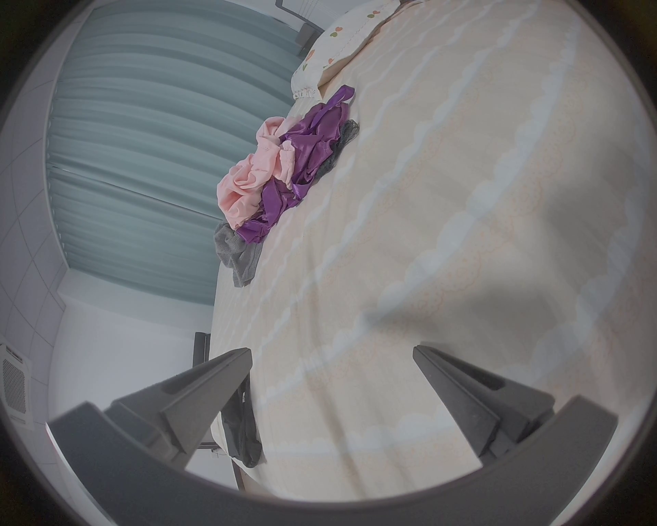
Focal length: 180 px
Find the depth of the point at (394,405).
8.7 cm.
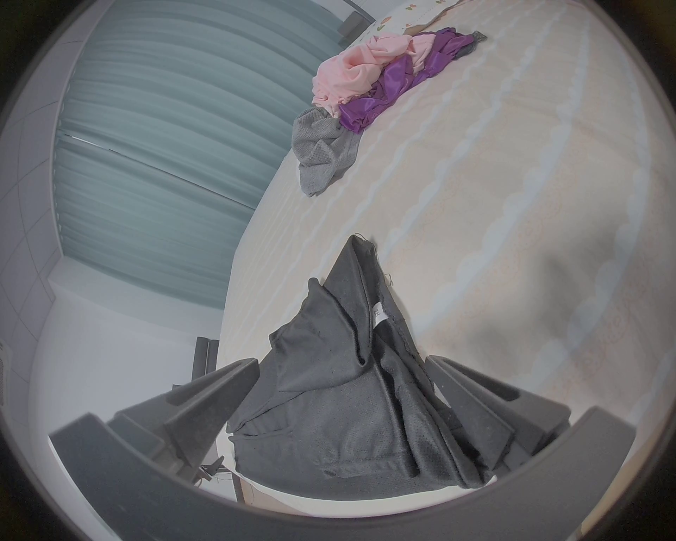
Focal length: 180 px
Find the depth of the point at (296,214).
41.2 cm.
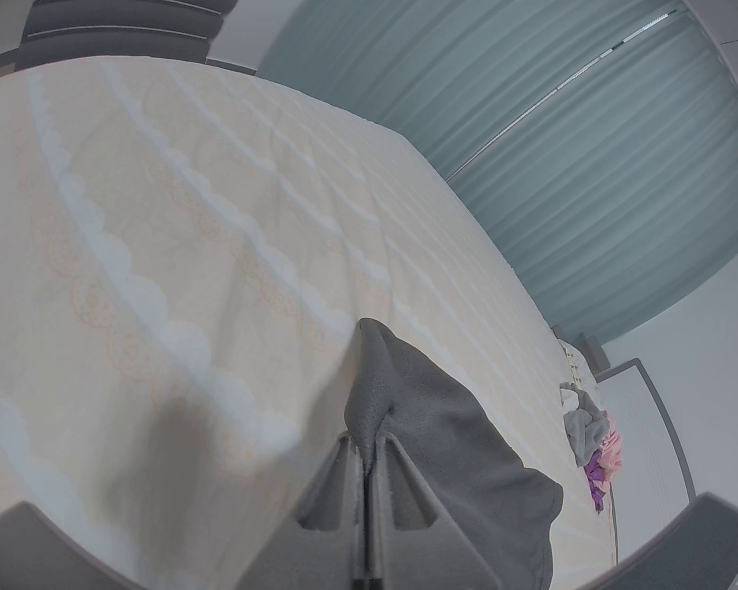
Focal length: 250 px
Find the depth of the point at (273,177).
19.8 cm.
